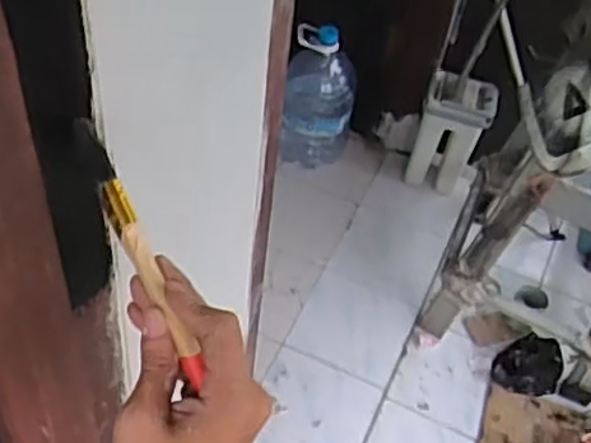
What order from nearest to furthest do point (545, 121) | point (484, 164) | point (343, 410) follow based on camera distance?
point (545, 121), point (343, 410), point (484, 164)

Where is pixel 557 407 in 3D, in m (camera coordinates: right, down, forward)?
(0.672, 0.480, 2.099)

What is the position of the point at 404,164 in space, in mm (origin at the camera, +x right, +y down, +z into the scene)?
(329, -171, 2447)

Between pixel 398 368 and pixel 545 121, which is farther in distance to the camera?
pixel 398 368

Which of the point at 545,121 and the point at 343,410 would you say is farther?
the point at 343,410

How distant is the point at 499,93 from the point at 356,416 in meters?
0.92

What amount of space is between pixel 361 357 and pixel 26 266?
1.69 m

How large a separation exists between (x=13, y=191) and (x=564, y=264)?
7.033ft

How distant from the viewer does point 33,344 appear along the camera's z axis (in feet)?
1.69

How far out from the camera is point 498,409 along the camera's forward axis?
2.07 m

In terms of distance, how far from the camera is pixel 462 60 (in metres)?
2.20

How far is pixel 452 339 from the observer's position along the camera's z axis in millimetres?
2123

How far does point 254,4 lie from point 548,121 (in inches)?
41.59

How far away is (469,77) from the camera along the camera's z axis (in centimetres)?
221.3

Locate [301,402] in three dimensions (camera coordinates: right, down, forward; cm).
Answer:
(1.4, 44.5, 197.6)

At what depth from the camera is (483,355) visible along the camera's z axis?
211.0cm

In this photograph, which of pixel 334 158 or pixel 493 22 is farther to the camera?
pixel 334 158

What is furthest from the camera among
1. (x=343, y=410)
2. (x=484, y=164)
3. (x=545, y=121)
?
(x=484, y=164)

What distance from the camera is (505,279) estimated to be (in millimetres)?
2349

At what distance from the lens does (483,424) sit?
204.9cm

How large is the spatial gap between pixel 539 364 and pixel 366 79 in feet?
3.23

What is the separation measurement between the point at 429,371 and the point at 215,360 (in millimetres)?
1778

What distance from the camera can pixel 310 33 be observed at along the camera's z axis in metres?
2.25
